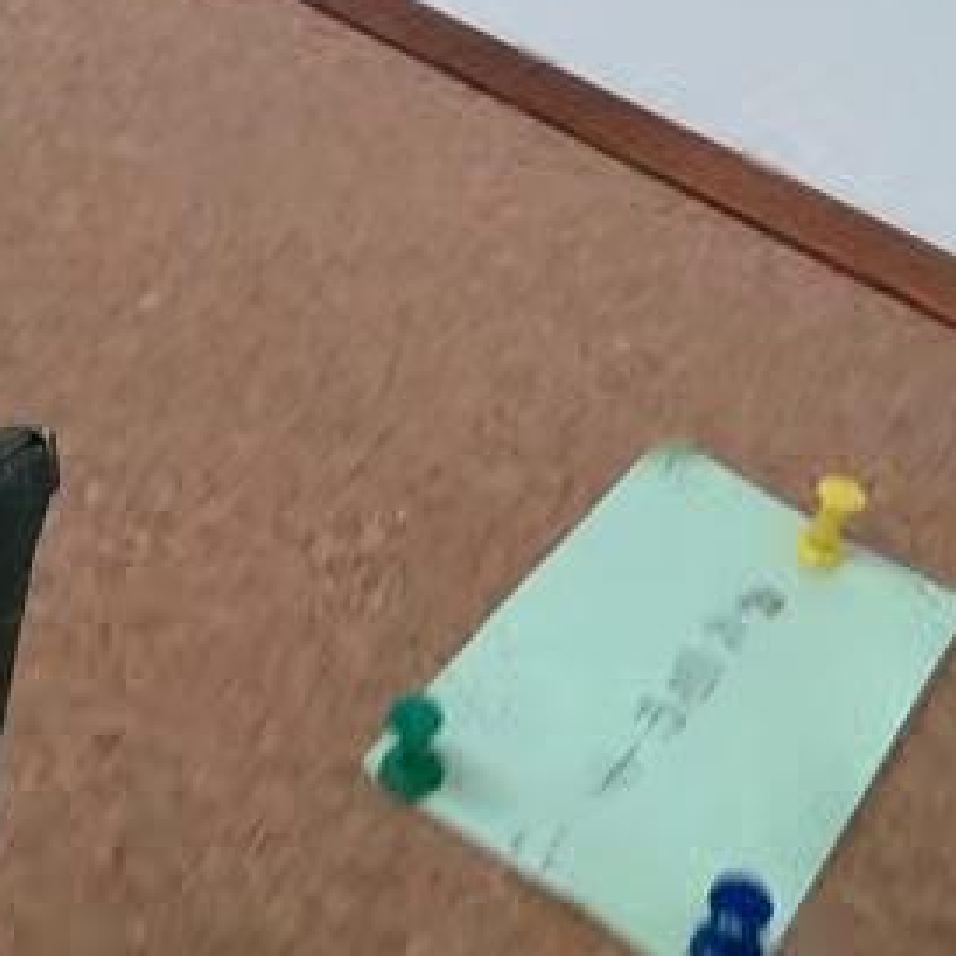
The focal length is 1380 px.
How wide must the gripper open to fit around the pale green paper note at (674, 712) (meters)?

Probably around 0.050 meters.

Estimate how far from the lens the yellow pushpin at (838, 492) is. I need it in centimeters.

About 19.3 centimeters from the camera.

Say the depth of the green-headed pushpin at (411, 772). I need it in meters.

Roughly 0.163 meters.

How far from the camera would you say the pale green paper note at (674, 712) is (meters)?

0.174 meters from the camera.

